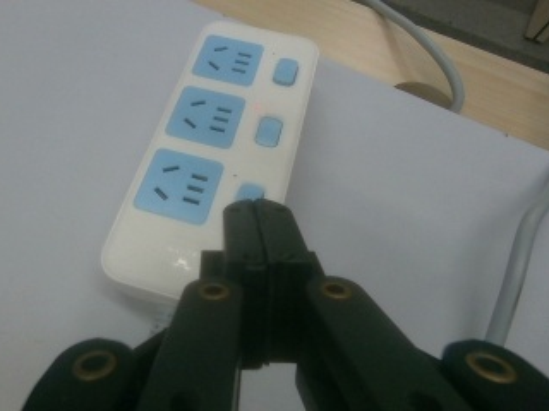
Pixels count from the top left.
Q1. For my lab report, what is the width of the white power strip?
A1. about 7.1 cm

